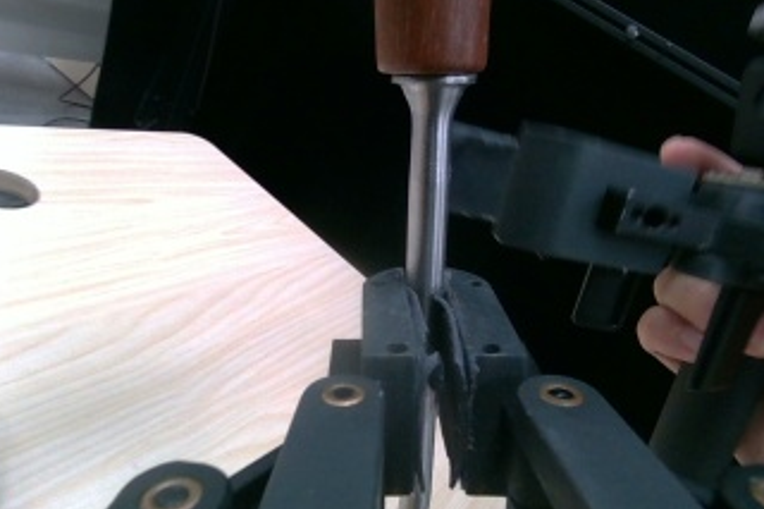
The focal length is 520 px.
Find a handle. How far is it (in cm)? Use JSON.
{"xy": [430, 22], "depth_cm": 8.3}
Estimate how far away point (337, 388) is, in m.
0.074
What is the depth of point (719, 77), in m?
0.859
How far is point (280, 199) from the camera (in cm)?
140.0
